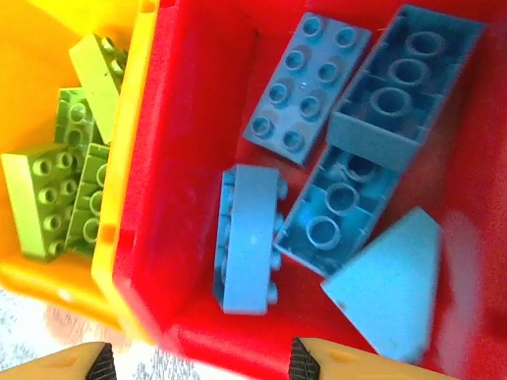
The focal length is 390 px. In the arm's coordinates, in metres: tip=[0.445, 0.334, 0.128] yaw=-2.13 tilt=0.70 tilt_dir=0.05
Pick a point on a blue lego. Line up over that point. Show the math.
Blue lego: at (252, 190)
Spot straight below the gripper: (292, 307)
Error right in the image ≈ -0.010 m
Error up in the image ≈ 0.053 m
Image right, in the arm's axes = (cos(yaw), sin(yaw)) = (cos(-2.13), sin(-2.13)) = (-0.531, -0.848)
Image up, in the arm's axes = (-sin(yaw), cos(yaw)) = (0.848, -0.531)
Move = error right * image right + error up * image up = -0.010 * (-0.531, -0.848) + 0.053 * (0.848, -0.531) = (0.050, -0.020) m
Target = tip + move = (0.445, 0.334) + (0.050, -0.020) = (0.495, 0.314) m
Distance to move = sqrt(0.050^2 + (-0.020)^2) = 0.054 m
Already lined up (within 0.02 m)? 0.054 >= 0.02, so no
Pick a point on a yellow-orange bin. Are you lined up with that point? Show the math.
Yellow-orange bin: at (21, 25)
Spot straight below the gripper: (292, 307)
Error right in the image ≈ -0.127 m
Error up in the image ≈ 0.152 m
Image right, in the arm's axes = (cos(yaw), sin(yaw)) = (cos(-2.13), sin(-2.13)) = (-0.531, -0.848)
Image up, in the arm's axes = (-sin(yaw), cos(yaw)) = (0.848, -0.531)
Move = error right * image right + error up * image up = -0.127 * (-0.531, -0.848) + 0.152 * (0.848, -0.531) = (0.196, 0.027) m
Target = tip + move = (0.445, 0.334) + (0.196, 0.027) = (0.641, 0.361) m
Distance to move = sqrt(0.196^2 + 0.027^2) = 0.198 m
Lined up (within 0.02 m)? 0.198 >= 0.02, so no
